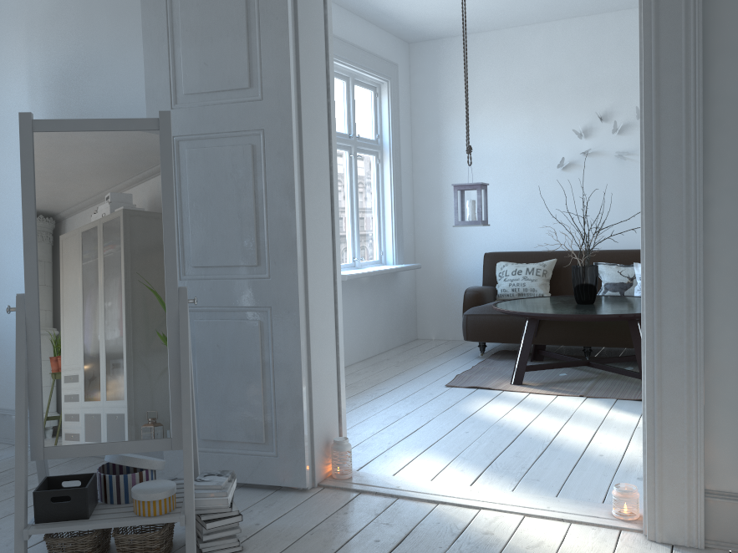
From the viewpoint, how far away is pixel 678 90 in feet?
7.75

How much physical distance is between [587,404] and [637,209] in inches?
97.4

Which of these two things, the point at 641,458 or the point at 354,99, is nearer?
the point at 641,458

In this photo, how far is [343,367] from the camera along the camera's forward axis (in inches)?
131

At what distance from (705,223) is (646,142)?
0.32 m

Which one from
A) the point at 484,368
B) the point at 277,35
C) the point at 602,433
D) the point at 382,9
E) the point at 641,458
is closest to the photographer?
the point at 277,35

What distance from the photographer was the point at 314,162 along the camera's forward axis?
310 cm

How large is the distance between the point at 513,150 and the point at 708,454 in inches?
179

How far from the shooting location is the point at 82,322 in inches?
95.5

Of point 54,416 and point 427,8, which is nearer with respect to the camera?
point 54,416

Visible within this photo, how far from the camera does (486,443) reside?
3.65 m

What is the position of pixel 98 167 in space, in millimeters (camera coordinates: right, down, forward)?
(-904, -364, 2455)

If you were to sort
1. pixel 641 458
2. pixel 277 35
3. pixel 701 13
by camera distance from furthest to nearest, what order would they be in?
pixel 641 458, pixel 277 35, pixel 701 13

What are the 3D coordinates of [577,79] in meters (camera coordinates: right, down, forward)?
(1.78, -1.68, 6.37)

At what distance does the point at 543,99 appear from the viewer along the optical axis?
651 cm

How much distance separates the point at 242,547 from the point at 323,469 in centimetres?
72

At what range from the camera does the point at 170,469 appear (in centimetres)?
321

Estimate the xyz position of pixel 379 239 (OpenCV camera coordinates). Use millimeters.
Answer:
(87, -328, 6526)

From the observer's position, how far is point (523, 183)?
21.8 feet

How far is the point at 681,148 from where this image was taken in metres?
2.37

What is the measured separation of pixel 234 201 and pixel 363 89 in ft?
11.7

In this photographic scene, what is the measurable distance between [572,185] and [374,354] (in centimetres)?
225

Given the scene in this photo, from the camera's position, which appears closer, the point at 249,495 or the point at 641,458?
the point at 249,495
